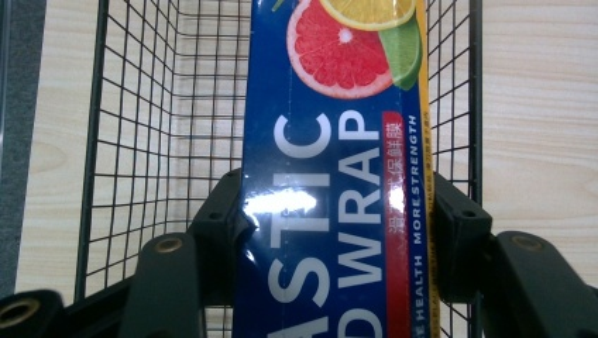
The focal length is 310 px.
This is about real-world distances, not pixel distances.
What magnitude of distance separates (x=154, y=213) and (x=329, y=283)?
15.2 cm

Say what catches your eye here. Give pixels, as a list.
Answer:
- basket [140, 140]

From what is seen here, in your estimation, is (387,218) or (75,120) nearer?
(387,218)

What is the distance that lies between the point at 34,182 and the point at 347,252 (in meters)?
0.223

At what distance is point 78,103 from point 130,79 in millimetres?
37

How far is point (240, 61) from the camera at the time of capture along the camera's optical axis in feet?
0.642

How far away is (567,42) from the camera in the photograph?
0.199m

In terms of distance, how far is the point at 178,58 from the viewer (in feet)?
0.644

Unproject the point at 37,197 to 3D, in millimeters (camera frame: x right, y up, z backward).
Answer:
(-168, -18, -195)

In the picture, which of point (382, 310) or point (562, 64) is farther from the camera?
point (562, 64)

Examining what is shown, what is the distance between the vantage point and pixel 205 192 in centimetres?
19.3

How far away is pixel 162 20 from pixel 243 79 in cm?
6.6

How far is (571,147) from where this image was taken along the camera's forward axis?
0.196 m

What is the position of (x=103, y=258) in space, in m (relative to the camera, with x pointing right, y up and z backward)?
(-0.125, -0.057, -0.194)

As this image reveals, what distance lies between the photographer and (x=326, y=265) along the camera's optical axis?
6.5cm

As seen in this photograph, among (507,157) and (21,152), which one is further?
(21,152)

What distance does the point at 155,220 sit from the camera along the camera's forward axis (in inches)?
7.54

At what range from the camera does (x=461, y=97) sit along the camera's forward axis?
19.6 cm
